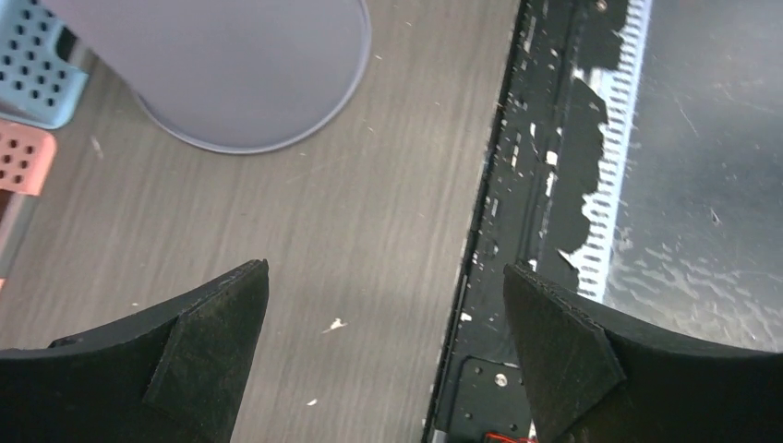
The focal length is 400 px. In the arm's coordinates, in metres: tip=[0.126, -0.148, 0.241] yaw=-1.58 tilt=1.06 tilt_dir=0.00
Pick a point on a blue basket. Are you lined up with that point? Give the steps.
Blue basket: pixel (42, 82)
Spot straight below the gripper: (390, 287)
Error right in the image ≈ -0.324 m
Error up in the image ≈ 0.185 m
Image right, in the arm's axes = (cos(yaw), sin(yaw)) = (cos(-1.58), sin(-1.58)) = (-0.009, -1.000)
Image up, in the arm's axes = (-sin(yaw), cos(yaw)) = (1.000, -0.009)
Move = error right × image right + error up × image up = -0.324 × (-0.009, -1.000) + 0.185 × (1.000, -0.009) = (0.188, 0.322) m
Goal = tip + move = (0.126, -0.148) + (0.188, 0.322) = (0.314, 0.174) m
Length of the move = √(0.188² + 0.322²) = 0.373 m
Lined up (within 0.02 m)? 0.373 ≥ 0.02, so no
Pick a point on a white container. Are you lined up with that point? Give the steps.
White container: pixel (240, 68)
Spot straight below the gripper: (390, 287)
Error right in the image ≈ -0.104 m
Error up in the image ≈ 0.148 m
Image right, in the arm's axes = (cos(yaw), sin(yaw)) = (cos(-1.58), sin(-1.58)) = (-0.009, -1.000)
Image up, in the arm's axes = (-sin(yaw), cos(yaw)) = (1.000, -0.009)
Move = error right × image right + error up × image up = -0.104 × (-0.009, -1.000) + 0.148 × (1.000, -0.009) = (0.149, 0.103) m
Goal = tip + move = (0.126, -0.148) + (0.149, 0.103) = (0.275, -0.045) m
Length of the move = √(0.149² + 0.103²) = 0.181 m
Lined up (within 0.02 m)? 0.181 ≥ 0.02, so no
